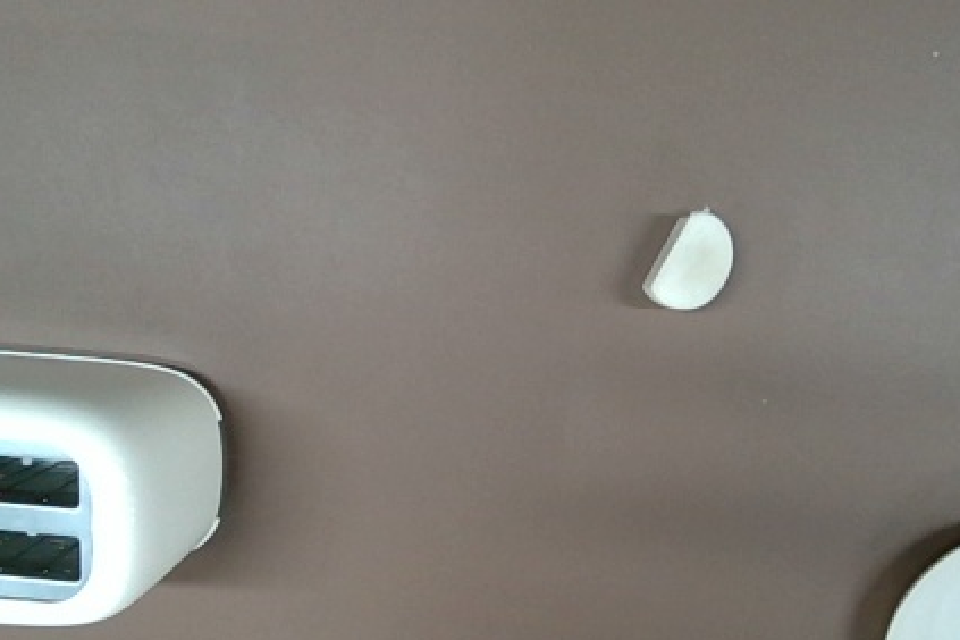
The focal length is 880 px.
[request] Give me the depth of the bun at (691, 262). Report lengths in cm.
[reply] 55.2 centimetres
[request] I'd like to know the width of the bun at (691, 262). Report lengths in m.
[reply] 0.046 metres
